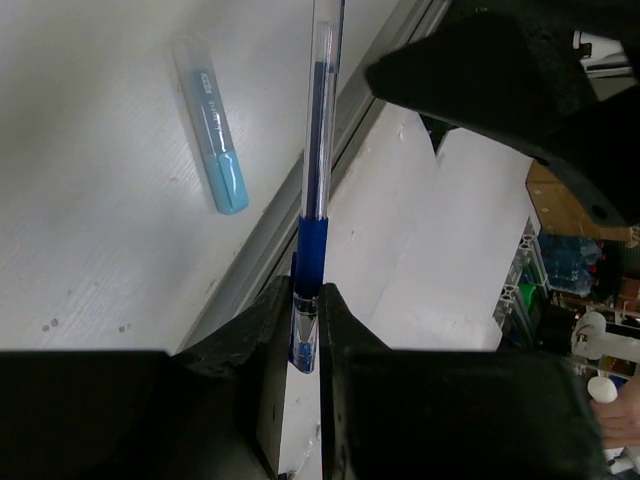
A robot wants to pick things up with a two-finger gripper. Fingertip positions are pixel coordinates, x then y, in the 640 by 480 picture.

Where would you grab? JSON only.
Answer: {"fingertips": [[179, 190], [256, 160]]}

